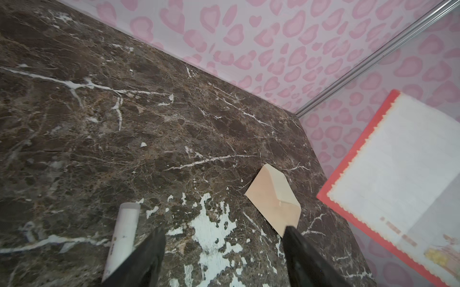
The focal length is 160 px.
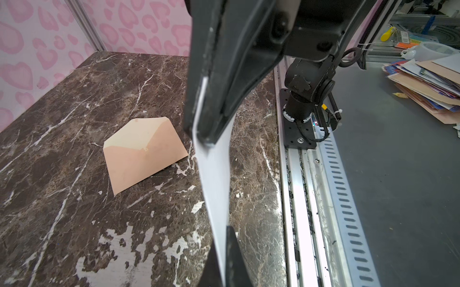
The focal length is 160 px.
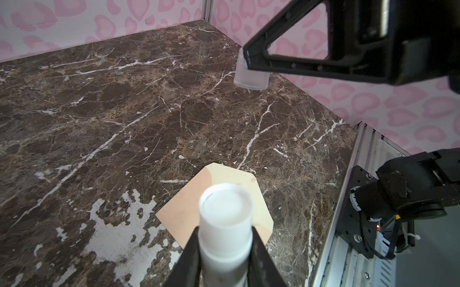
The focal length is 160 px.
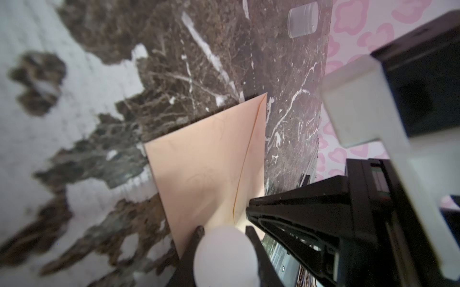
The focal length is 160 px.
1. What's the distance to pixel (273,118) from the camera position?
~0.176 m
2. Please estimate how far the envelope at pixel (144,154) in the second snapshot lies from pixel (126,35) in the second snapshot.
~0.566 m
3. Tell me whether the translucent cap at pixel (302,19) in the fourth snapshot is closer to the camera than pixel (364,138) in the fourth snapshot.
no
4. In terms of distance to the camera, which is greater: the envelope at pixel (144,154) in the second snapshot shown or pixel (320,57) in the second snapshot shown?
the envelope at pixel (144,154) in the second snapshot shown
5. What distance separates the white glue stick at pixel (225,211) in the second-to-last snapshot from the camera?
~0.063 m
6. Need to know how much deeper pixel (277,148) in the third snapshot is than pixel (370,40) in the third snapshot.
~0.308 m
